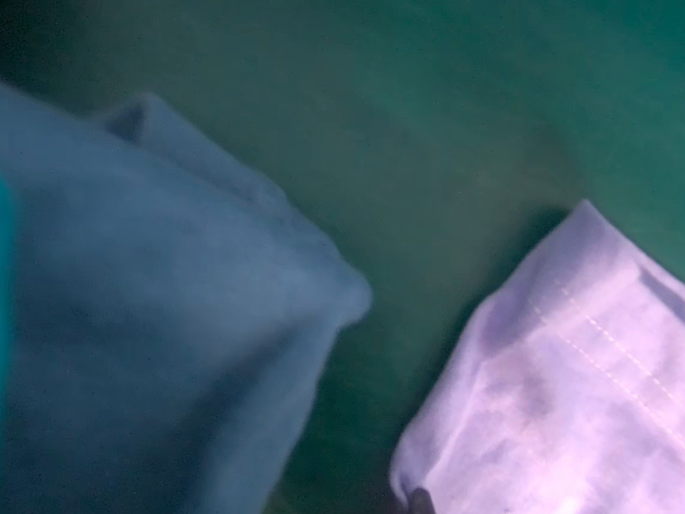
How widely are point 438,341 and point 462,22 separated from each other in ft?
0.227

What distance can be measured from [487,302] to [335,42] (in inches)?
2.55

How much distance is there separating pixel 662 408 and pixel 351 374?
83mm

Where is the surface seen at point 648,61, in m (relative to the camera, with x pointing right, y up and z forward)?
(0.077, 0.046, 0.090)

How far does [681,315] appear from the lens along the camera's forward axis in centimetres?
9.4

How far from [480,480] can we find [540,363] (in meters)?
0.030

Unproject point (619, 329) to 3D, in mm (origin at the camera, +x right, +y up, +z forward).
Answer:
(71, -18, 94)

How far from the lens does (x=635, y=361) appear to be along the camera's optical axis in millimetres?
94

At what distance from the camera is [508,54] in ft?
0.291

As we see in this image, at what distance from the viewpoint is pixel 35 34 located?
0.087 metres

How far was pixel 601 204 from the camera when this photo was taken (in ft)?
0.302

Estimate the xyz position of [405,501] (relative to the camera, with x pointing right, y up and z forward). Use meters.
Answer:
(0.015, -0.051, 0.091)

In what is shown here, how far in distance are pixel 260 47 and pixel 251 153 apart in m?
0.021

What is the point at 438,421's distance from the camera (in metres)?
0.093

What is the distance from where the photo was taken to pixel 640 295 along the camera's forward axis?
9.3cm

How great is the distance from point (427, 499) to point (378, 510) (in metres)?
0.018

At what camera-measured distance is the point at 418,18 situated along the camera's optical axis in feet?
0.288

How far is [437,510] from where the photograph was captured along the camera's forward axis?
0.093 metres
